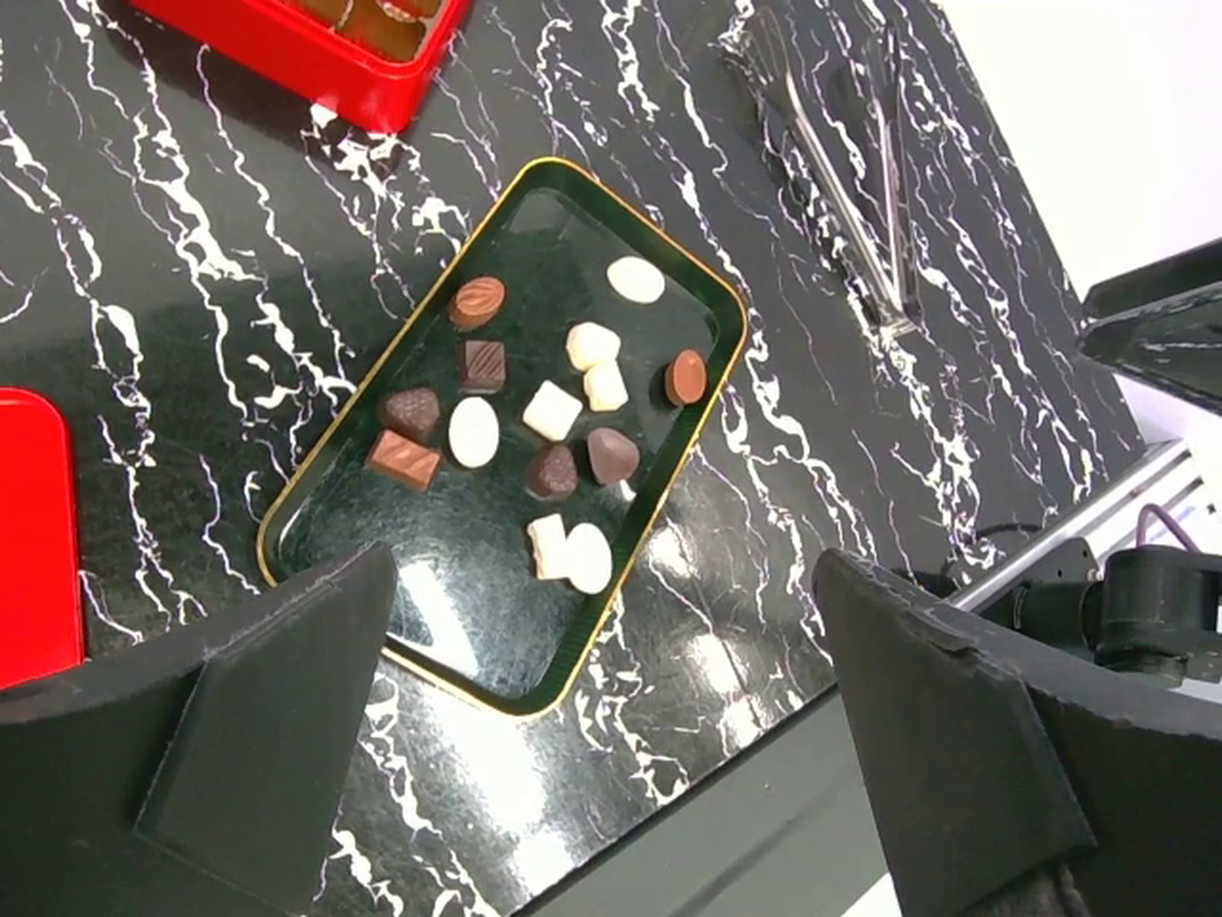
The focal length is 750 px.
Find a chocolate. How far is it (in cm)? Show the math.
Pixel: (613, 453)
Edges: (609, 428), (619, 481)
Apparent size = √((619 − 609)² + (481 − 428)²) = 54 px
Physical size ≈ 3.2 cm
Distance = focal length × physical size / apparent size = 750 × 3.2 / 54 = 44.4 cm
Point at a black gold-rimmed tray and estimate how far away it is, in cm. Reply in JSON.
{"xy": [499, 635], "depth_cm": 41.9}
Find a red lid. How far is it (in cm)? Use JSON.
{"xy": [41, 591], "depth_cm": 33.7}
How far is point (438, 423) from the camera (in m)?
0.419
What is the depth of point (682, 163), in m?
0.545
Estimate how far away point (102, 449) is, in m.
0.360
